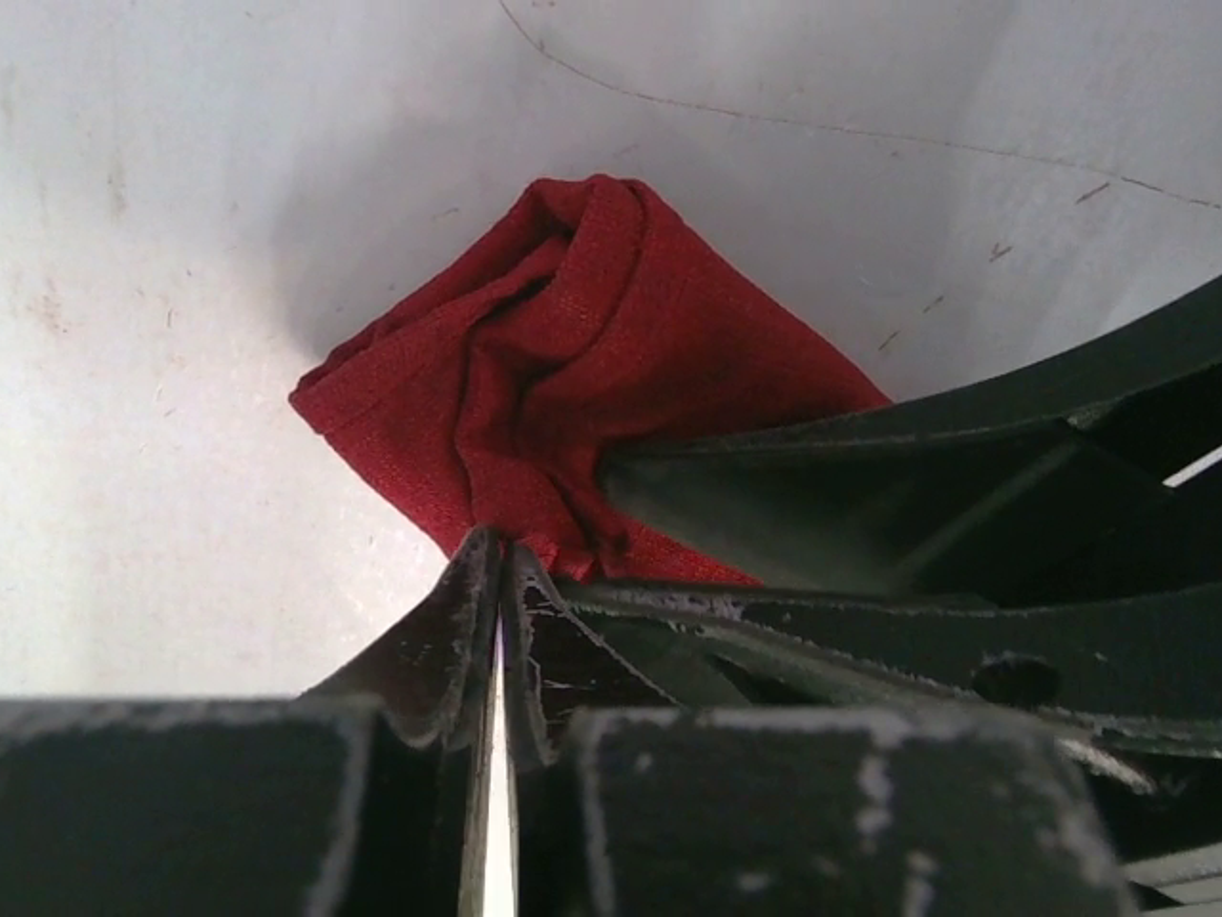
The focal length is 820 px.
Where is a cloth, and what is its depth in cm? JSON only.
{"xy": [590, 339], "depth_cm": 13.8}
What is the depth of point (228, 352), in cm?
16.7
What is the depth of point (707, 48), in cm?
14.2
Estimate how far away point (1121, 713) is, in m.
0.09
